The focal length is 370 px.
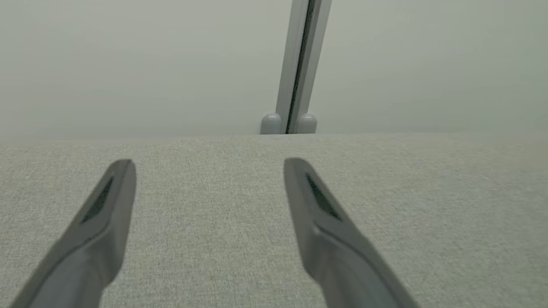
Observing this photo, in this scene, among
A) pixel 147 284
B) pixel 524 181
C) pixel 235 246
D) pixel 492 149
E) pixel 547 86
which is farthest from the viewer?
pixel 547 86

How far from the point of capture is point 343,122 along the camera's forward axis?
0.820m

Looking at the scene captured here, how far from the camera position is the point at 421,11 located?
2.369ft

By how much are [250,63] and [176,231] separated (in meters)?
0.498

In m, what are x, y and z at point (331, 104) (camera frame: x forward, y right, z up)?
(0.791, 0.118, 0.103)

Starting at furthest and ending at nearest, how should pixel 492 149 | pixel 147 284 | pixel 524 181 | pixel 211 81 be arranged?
pixel 211 81 → pixel 492 149 → pixel 524 181 → pixel 147 284

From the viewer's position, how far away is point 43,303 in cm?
6.0

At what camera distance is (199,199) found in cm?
29.6

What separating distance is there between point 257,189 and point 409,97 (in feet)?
1.973

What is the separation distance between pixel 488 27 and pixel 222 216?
28.84 inches

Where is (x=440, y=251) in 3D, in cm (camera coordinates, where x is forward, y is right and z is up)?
(28.0, 11.6, -6.8)

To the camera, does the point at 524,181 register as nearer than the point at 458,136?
Yes

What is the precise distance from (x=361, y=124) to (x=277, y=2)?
0.324 meters

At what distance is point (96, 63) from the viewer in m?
0.625

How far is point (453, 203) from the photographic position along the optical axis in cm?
33.5

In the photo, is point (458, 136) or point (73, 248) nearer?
point (73, 248)

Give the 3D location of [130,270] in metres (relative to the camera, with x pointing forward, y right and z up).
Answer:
(0.225, -0.089, -0.073)

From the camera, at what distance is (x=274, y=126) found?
30.37 inches

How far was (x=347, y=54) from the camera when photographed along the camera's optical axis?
737 mm

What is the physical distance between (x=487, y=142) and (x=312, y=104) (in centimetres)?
36.1

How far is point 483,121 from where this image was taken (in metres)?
0.900

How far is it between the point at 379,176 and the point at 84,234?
318 mm
